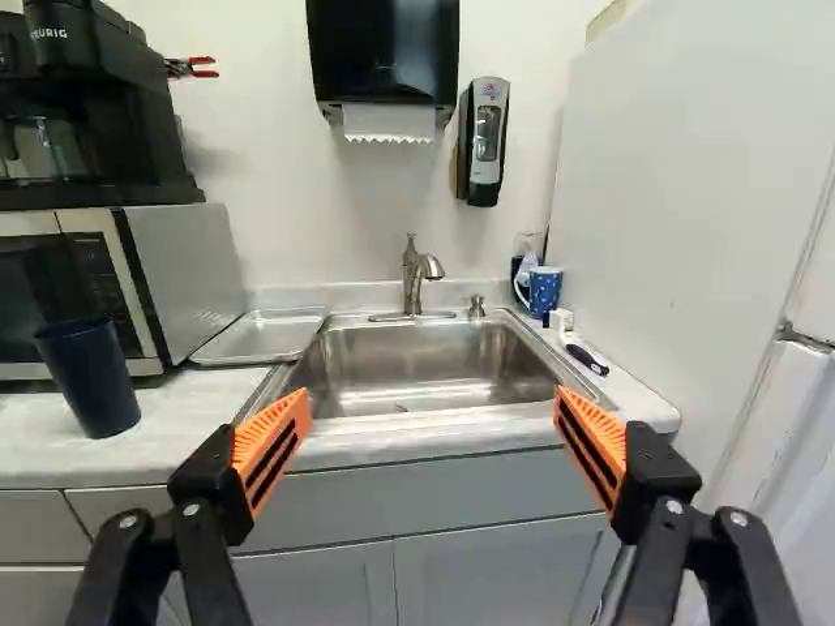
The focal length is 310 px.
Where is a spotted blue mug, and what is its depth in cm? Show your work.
Location: (546, 279)
Edge pixels: (535, 317), (542, 266)
Size in the image = √((542 - 535)² + (317 - 266)²) = 51 px
Real size ≈ 14.2 cm
Distance = focal length × real size / size in the image = 310 × 14.2 / 51 = 86.3 cm
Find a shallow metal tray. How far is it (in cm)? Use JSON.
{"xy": [270, 335], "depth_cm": 79.4}
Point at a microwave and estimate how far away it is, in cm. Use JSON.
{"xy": [154, 268], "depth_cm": 54.6}
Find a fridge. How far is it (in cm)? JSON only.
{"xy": [692, 241], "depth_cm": 47.3}
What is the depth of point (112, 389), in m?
0.445
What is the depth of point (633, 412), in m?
0.502
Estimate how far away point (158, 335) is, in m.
0.555
